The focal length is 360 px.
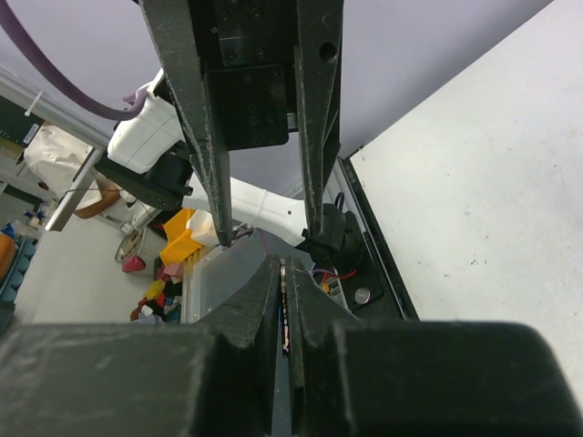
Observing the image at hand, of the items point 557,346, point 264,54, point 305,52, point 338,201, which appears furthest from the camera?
point 338,201

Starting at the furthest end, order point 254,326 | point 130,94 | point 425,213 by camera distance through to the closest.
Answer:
point 130,94, point 425,213, point 254,326

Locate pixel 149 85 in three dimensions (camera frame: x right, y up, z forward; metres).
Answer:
(-0.134, 0.127, 0.342)

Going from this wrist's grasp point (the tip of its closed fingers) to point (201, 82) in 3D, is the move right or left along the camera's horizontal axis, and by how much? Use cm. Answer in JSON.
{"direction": "left", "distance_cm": 3.6}

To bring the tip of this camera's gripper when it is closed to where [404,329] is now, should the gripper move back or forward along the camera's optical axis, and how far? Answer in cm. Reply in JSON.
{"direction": "back", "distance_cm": 11.6}

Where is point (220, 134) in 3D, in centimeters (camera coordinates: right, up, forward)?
(-3.7, 4.4, 19.1)

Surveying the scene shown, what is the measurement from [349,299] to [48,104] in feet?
2.085

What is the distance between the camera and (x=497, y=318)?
458 millimetres

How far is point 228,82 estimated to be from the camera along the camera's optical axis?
0.603ft

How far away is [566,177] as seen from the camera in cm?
47.9

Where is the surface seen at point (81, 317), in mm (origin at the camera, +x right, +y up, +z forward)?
(-1276, -614, 2178)

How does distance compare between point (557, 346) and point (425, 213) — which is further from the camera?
point (425, 213)

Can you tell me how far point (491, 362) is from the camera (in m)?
0.032

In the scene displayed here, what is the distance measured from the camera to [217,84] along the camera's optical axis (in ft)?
0.602

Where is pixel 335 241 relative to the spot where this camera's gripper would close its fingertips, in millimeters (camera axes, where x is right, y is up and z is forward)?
(76, -20, 424)

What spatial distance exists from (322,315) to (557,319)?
18.18 inches

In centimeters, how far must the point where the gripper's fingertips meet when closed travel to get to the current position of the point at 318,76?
8.2

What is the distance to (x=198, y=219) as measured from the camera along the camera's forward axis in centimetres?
97.2

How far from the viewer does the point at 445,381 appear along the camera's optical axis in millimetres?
31

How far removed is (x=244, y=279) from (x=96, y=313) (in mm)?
1847

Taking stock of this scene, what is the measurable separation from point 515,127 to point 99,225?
2768 mm

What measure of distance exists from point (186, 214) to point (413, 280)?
0.702 metres

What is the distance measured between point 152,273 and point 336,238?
237.0 centimetres

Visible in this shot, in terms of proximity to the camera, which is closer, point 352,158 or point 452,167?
point 452,167

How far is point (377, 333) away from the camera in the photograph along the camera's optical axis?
0.033 metres

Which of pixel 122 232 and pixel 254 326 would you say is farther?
pixel 122 232

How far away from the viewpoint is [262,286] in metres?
0.104
